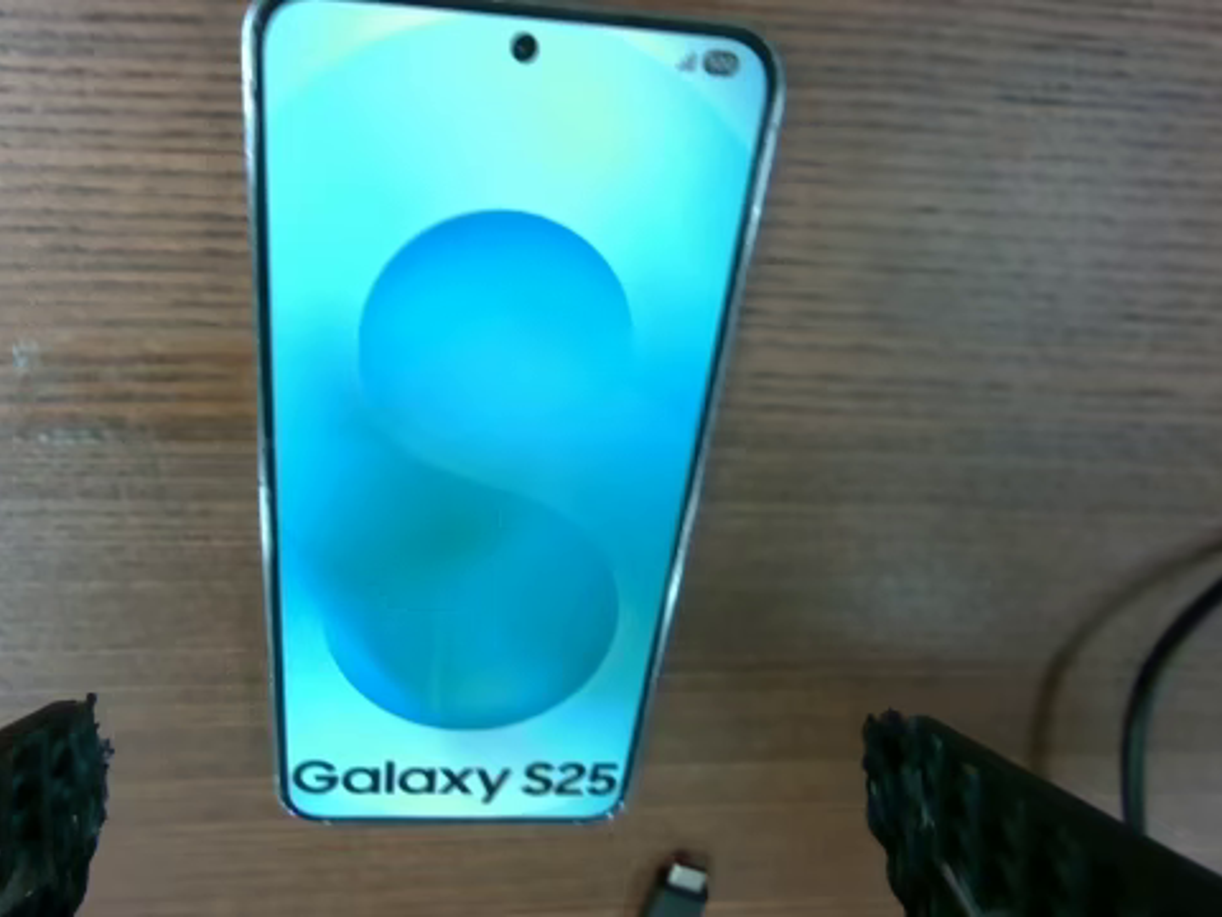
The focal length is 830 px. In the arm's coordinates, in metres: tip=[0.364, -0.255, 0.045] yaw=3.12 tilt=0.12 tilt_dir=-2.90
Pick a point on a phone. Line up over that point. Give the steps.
Phone: at (510, 154)
Where the gripper would land: (464, 543)
Offset right in the image: about 0.007 m
Offset up in the image: about 0.062 m
Image right, in the arm's axes = (cos(yaw), sin(yaw)) = (cos(3.12), sin(3.12)) = (-1.000, 0.022)
Image up, in the arm's axes = (-sin(yaw), cos(yaw)) = (-0.022, -1.000)
Move = offset right * image right + offset up * image up = 0.007 * (-1.000, 0.022) + 0.062 * (-0.022, -1.000) = (-0.008, -0.062) m
New position = tip + move = (0.364, -0.255) + (-0.008, -0.062) = (0.356, -0.317) m
Distance to move = sqrt((-0.008)^2 + (-0.062)^2) = 0.063 m
Lined up already (within 0.02 m)? 0.063 >= 0.02, so no
